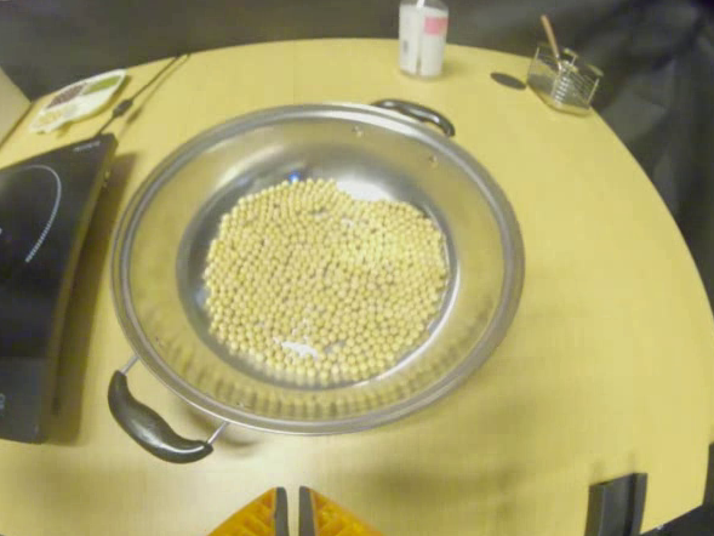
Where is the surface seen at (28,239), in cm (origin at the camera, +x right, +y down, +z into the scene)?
(-29.7, -4.8, 26.5)

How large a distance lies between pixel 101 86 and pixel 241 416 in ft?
2.073

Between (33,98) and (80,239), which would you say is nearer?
(80,239)

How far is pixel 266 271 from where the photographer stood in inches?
11.90

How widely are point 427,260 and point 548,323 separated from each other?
0.393 feet

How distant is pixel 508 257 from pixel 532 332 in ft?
0.283

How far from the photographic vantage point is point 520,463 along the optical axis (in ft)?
0.773

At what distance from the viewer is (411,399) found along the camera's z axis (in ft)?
0.684

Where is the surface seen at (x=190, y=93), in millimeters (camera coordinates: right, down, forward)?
(-215, -293, 466)

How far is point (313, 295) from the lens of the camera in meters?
0.293

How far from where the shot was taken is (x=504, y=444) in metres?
0.244

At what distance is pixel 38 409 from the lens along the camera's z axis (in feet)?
0.626

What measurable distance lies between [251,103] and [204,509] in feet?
1.627

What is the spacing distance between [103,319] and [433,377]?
0.275 meters

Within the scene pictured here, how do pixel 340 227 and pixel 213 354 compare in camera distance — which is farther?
pixel 340 227

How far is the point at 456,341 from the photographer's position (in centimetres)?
25.5

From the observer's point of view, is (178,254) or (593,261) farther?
(593,261)

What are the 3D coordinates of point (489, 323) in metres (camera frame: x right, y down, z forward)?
(0.085, 0.036, 0.236)

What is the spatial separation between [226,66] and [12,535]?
736 mm

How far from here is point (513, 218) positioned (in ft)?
0.868

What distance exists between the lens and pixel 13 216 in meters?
0.277
